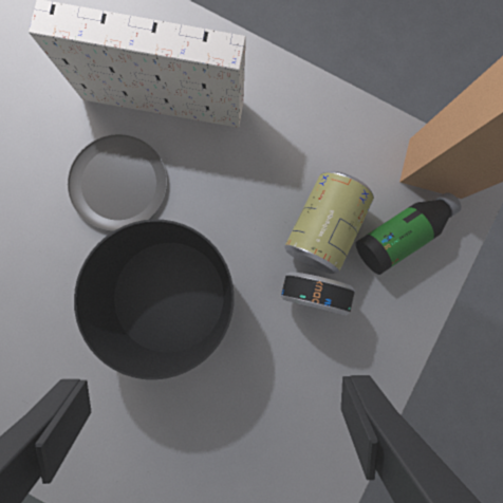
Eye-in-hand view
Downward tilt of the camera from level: 84 deg
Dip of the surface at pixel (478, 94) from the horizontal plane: 90 deg
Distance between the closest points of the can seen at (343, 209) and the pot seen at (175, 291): 7.8 cm
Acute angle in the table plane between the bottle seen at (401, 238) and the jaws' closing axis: 32 deg
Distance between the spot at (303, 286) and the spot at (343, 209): 10.3 cm
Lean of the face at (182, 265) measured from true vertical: 90 deg
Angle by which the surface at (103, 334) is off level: 84 deg
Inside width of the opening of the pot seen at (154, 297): 16.7 cm
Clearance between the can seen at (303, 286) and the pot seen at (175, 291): 5.9 cm
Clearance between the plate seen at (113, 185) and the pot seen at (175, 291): 2.6 cm
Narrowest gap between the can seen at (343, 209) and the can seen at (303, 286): 1.2 cm
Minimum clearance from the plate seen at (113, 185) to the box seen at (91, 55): 4.1 cm
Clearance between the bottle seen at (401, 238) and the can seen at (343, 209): 0.8 cm
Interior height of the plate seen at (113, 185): 0.7 cm
